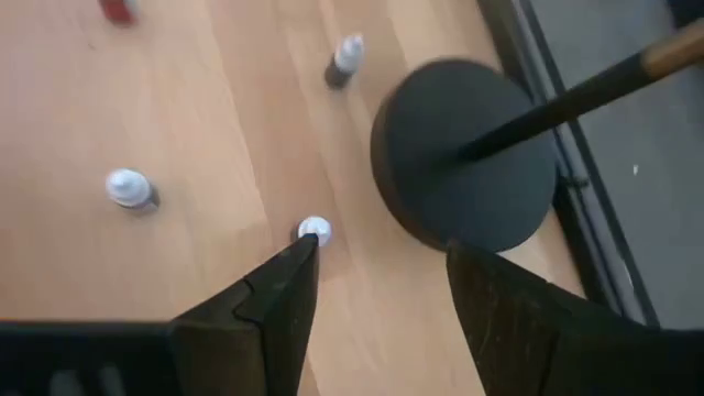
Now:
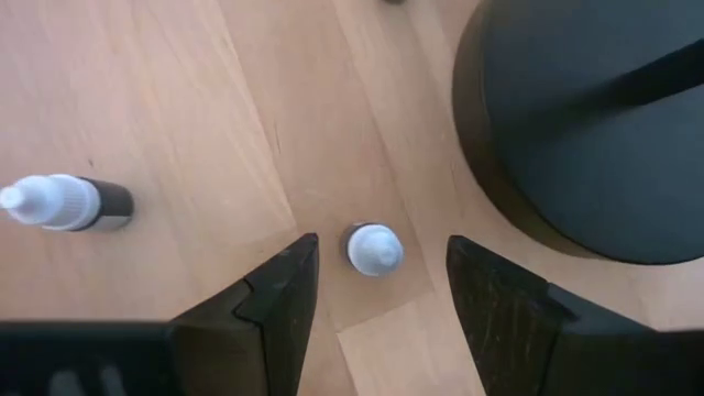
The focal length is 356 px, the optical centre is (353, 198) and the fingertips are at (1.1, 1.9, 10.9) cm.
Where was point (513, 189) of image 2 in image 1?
[404, 204]
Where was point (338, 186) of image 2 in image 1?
[295, 194]
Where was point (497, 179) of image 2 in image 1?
[396, 198]
